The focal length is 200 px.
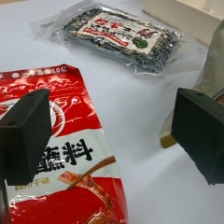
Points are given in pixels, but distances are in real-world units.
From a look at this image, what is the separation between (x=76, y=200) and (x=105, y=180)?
0.030 meters

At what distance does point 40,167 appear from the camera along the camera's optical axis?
168mm

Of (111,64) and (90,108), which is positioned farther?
(111,64)

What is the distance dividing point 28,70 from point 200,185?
226 mm

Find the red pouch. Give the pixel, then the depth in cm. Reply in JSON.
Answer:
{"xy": [74, 93], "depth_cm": 24.2}

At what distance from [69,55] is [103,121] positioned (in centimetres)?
13.2

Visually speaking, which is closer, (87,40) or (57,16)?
(87,40)

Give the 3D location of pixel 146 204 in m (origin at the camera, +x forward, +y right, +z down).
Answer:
(0.173, 0.029, 0.079)

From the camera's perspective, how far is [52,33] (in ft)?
1.044

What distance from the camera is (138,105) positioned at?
0.254 meters

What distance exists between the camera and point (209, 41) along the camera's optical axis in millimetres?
372

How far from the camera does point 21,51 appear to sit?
11.35 inches

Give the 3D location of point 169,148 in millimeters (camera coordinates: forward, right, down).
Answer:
(217, 60, 39)

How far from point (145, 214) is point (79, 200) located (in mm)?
58

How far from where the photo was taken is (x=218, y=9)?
1.508ft

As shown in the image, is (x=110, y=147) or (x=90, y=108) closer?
(x=110, y=147)

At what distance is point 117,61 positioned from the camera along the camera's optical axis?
30.8 cm

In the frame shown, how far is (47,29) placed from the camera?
32.9cm
